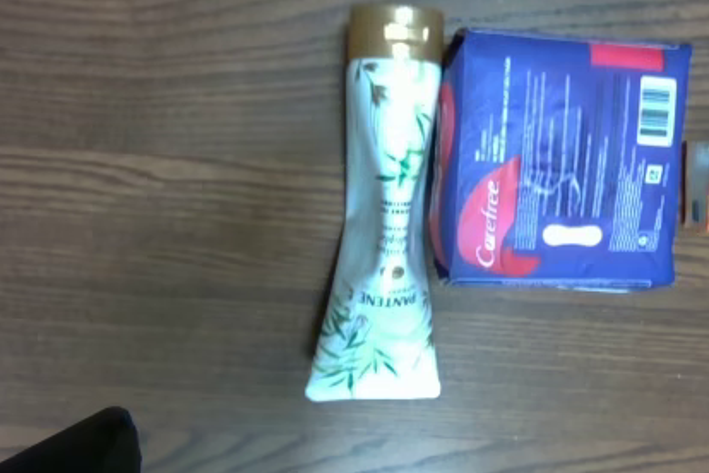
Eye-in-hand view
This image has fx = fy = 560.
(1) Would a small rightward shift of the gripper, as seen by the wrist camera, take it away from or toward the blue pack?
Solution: toward
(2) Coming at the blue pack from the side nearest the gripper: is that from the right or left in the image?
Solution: left
